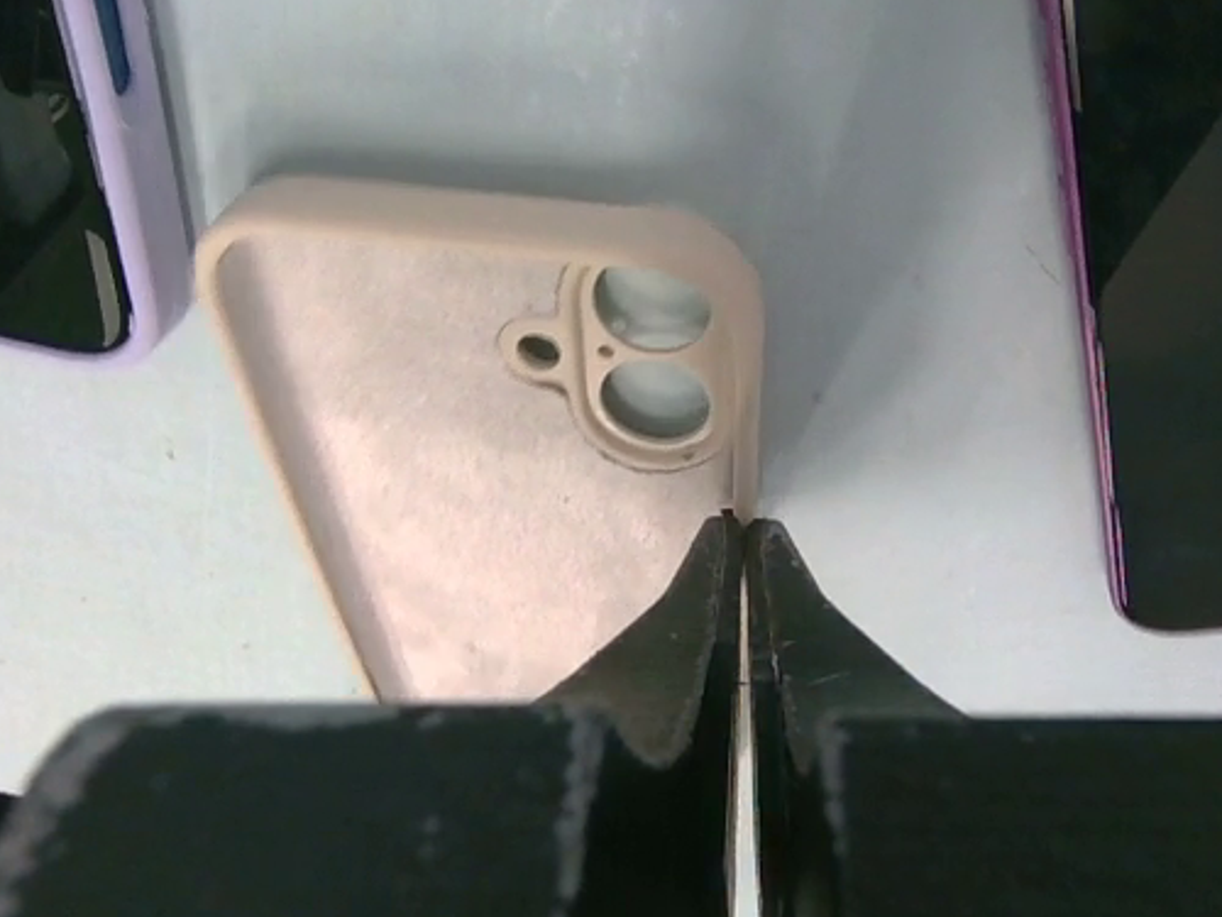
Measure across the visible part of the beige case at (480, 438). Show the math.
Physical span ~ 7.6 cm
Edges: (262, 438), (756, 438)
Span in the image = 756 - 262 = 494 px
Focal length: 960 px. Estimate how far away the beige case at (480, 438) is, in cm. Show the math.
Distance from the camera = focal length * physical span / span in the image = 960 * 7.6 / 494 = 14.8 cm
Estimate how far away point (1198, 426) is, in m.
0.13
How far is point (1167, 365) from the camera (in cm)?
12.7
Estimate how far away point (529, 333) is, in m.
0.13
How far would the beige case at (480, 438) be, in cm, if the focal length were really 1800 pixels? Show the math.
Distance from the camera = focal length * physical span / span in the image = 1800 * 7.6 / 494 = 27.7 cm
